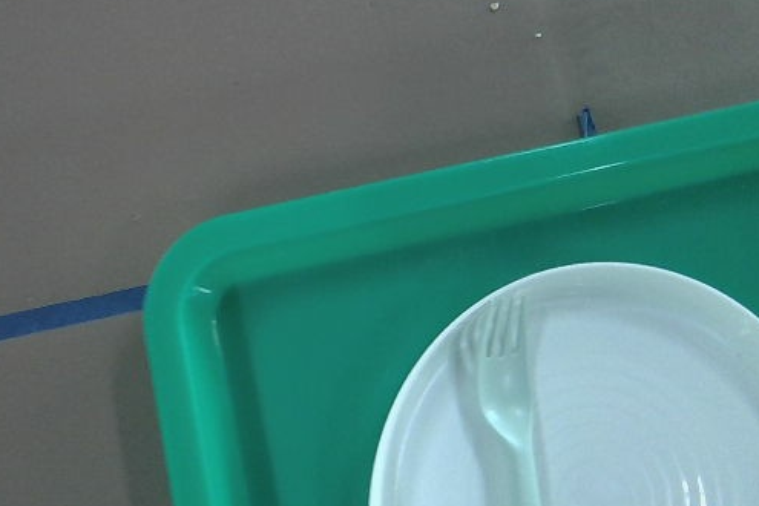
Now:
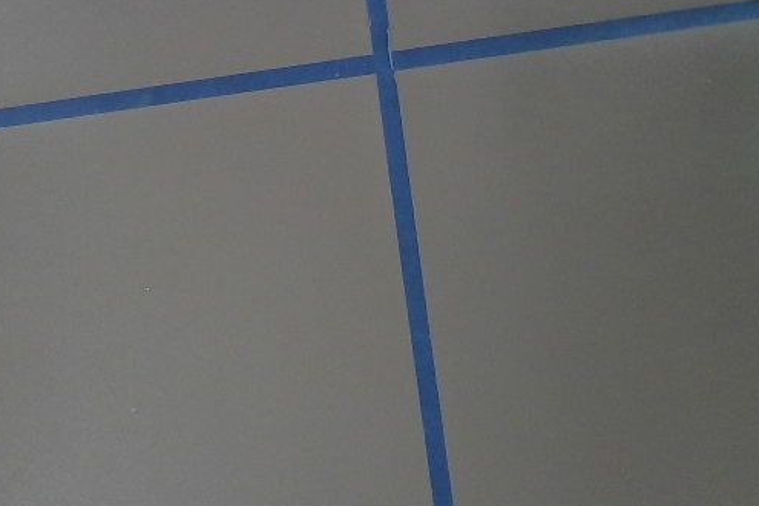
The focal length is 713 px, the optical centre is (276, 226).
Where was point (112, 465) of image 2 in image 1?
out of view
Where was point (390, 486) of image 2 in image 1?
out of view
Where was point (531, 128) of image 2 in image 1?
out of view
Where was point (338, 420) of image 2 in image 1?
out of view
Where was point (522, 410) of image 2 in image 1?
out of view
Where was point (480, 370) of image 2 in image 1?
out of view
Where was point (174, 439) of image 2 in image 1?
out of view
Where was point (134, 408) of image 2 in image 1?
out of view
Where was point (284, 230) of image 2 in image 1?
out of view
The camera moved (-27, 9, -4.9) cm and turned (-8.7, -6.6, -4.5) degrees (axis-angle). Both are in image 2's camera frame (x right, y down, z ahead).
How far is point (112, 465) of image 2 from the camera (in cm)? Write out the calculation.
Same point in image 1: out of view, so can't triangulate
Depth ~ 38.5 cm
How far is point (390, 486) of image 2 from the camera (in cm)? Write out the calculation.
Same point in image 1: out of view, so can't triangulate
Depth ~ 37.4 cm
